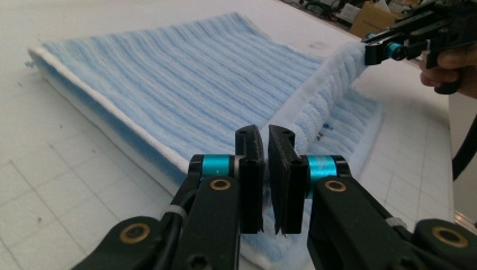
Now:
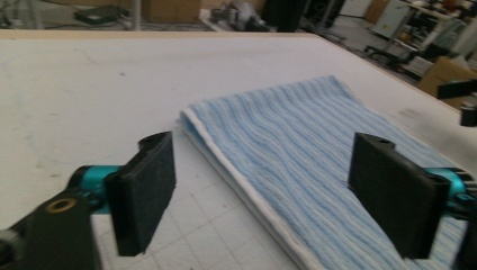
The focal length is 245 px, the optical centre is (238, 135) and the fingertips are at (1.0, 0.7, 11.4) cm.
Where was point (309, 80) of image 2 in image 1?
[209, 18]
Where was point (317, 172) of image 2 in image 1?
[199, 101]
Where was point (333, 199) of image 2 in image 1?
[210, 121]
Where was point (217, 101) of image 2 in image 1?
[83, 40]
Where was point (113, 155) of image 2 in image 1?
out of view
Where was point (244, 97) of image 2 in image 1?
[122, 36]
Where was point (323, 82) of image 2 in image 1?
[225, 20]
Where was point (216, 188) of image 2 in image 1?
[85, 135]
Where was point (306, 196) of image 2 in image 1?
[179, 120]
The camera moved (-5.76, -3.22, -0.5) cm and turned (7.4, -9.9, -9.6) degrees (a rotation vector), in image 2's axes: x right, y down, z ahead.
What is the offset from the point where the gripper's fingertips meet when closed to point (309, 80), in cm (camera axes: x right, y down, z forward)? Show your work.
Match in image 1: (209, 18)
Lens distortion: small
Without the rotation = (209, 18) rotated by (-7.4, 9.9, 9.6) degrees = (268, 55)
Shift in x = 268 − 309 = -41 px
Pixels from centre = 268 − 238 = 30 px
Depth = (focal length × move right − pixels from centre × move ahead) ÷ shift = (245 × (-5.76) − 30 × (-0.5)) ÷ (-41) = (-1411.2 − (-15)) ÷ (-41) = -1396.2 ÷ (-41) = 34.1 cm
Right of the camera = (x − centre x) × depth ÷ focal length = (309 − 238) × 34.1 ÷ 245 = 9.9 cm
Down from the camera = (y − centre y) × depth ÷ focal length = (80 − 135) × 34.1 ÷ 245 = -7.7 cm
From the fingertips = (right, down, depth) − fingertips = (9.9, -7.7, 34.1) − (1.0, 0.7, 11.4) = (8.9, -8.4, 22.7) cm
Between the fingers? no
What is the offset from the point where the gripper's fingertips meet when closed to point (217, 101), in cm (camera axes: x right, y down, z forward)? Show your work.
Match in image 1: (83, 40)
Lens distortion: small
Without the rotation = (83, 40) rotated by (-7.4, 9.9, 9.6) degrees = (155, 63)
Shift in x = 155 − 217 = -62 px
Pixels from centre = 155 − 238 = -83 px
Depth = (focal length × move right − pixels from centre × move ahead) ÷ shift = (245 × (-5.76) − (-83) × (-0.5)) ÷ (-62) = (-1411.2 − 41.5) ÷ (-62) = -1452.7 ÷ (-62) = 23.4 cm
Right of the camera = (x − centre x) × depth ÷ focal length = (217 − 238) × 23.4 ÷ 245 = -2.0 cm
Down from the camera = (y − centre y) × depth ÷ focal length = (101 − 135) × 23.4 ÷ 245 = -3.2 cm
From the fingertips = (right, down, depth) − fingertips = (-2.0, -3.2, 23.4) − (1.0, 0.7, 11.4) = (-3.0, -3.9, 12.0) cm
Between the fingers? no
